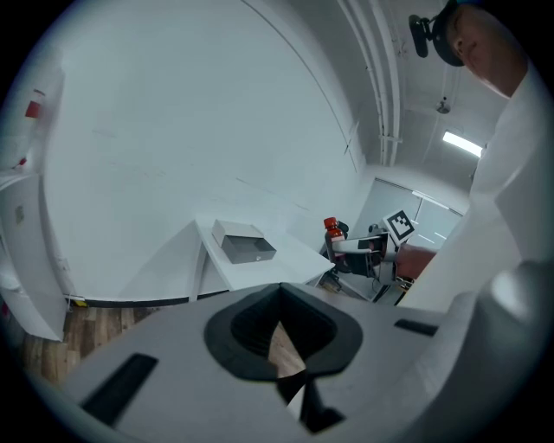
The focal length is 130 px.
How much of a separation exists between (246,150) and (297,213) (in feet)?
2.53

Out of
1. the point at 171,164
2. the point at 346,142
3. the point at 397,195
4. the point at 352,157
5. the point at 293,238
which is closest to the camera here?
the point at 171,164

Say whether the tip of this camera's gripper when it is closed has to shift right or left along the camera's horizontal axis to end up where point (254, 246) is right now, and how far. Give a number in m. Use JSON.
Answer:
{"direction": "left", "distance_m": 0.129}

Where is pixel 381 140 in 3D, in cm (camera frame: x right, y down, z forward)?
(163.9, -127.4, 154.8)

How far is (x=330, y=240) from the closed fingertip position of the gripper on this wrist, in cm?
19.5

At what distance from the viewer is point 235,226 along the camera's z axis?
661 millimetres

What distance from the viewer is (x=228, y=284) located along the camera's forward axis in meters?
0.37

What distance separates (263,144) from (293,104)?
1.317 ft

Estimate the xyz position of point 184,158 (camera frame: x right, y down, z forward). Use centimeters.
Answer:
(-44.0, -29.6, 51.0)

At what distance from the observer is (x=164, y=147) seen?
16.74 inches

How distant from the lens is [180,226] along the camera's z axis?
61.6 cm

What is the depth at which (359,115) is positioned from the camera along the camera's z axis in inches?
54.57

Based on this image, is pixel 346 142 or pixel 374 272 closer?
pixel 374 272

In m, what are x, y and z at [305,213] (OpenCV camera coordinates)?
(0.295, -0.082, 1.380)

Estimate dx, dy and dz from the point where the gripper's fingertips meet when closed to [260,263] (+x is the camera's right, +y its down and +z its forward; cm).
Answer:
(-8.1, 13.4, 44.5)

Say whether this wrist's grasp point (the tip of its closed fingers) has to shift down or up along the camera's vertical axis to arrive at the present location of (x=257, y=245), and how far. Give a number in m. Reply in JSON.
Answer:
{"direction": "down", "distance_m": 0.080}

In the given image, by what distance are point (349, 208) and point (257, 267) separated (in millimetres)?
2438

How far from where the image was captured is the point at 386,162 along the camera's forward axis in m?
2.04

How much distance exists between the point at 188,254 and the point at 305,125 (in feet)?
4.14

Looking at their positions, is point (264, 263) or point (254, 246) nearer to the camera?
point (264, 263)

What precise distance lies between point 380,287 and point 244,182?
290.1cm

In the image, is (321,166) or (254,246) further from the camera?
(321,166)

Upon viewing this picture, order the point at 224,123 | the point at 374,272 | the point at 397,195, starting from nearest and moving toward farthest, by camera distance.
the point at 374,272 → the point at 224,123 → the point at 397,195

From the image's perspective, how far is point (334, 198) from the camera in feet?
5.71

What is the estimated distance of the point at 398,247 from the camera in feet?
0.63

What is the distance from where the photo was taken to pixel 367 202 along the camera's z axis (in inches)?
88.27

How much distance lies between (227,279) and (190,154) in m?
0.58
